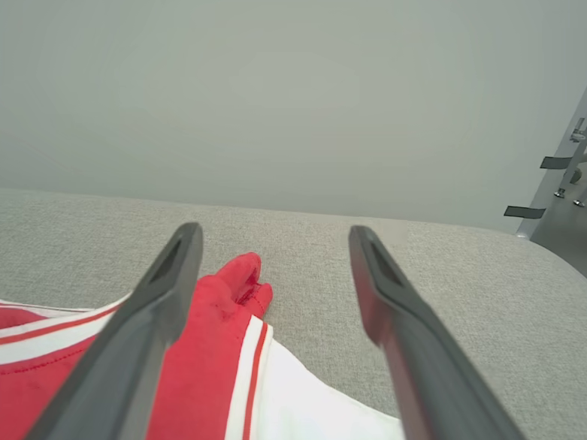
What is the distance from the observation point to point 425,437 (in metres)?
0.064

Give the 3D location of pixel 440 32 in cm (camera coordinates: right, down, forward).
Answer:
(19.8, -25.5, 50.1)

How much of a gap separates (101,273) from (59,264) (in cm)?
3.8

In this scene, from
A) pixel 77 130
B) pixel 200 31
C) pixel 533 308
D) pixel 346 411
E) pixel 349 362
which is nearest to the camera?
pixel 346 411

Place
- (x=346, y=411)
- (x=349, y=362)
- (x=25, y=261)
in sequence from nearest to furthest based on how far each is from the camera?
1. (x=346, y=411)
2. (x=349, y=362)
3. (x=25, y=261)

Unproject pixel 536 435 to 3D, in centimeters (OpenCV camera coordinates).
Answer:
(13.9, 12.4, 22.5)

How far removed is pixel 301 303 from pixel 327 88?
1.202 feet

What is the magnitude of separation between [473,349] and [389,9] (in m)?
0.427

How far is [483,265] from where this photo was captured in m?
0.374

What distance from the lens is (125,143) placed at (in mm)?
590

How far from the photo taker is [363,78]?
0.534 meters

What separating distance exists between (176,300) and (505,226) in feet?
2.327

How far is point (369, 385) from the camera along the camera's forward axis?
23.4 cm

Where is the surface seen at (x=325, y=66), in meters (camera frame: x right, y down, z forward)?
(0.045, -0.221, 0.524)

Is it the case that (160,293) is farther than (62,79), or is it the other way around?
(62,79)

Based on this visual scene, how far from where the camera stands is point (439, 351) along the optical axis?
7.4 centimetres

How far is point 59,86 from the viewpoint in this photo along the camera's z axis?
0.540m

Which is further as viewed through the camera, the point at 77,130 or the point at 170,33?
the point at 77,130

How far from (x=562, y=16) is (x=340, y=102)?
0.306 metres

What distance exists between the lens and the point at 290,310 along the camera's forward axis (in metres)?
0.277

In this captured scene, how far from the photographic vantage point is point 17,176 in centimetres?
62.8

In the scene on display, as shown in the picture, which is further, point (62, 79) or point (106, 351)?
point (62, 79)
